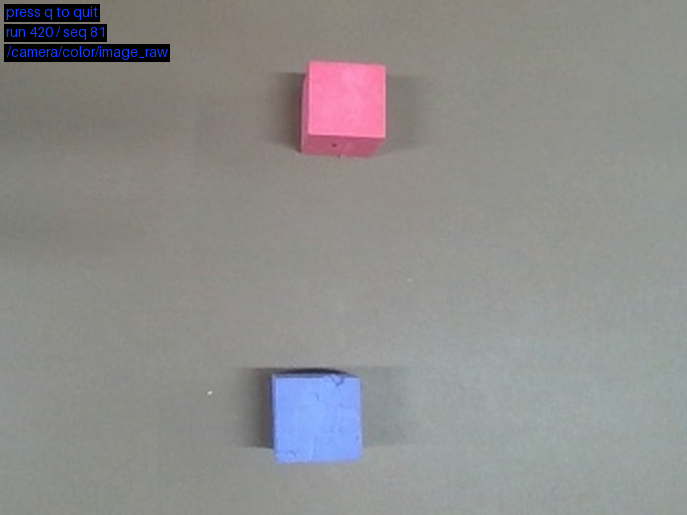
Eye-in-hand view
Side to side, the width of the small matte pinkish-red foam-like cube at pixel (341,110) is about 0.07 m.
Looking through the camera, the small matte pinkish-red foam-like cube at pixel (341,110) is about 0.58 m away.
